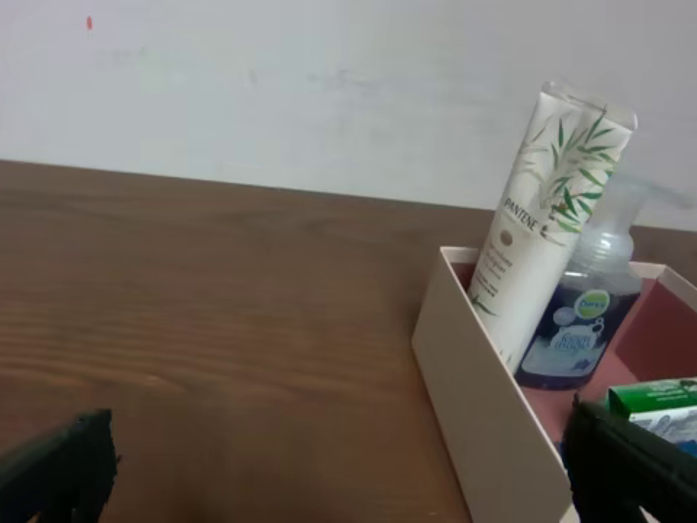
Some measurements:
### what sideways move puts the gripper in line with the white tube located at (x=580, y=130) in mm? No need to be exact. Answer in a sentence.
The arm's lateral step to align the jaws with the white tube located at (x=580, y=130) is 131 mm right.

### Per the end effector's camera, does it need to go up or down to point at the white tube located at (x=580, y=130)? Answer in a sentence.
To point right at the white tube located at (x=580, y=130), the image-frame shift for the gripper is up.

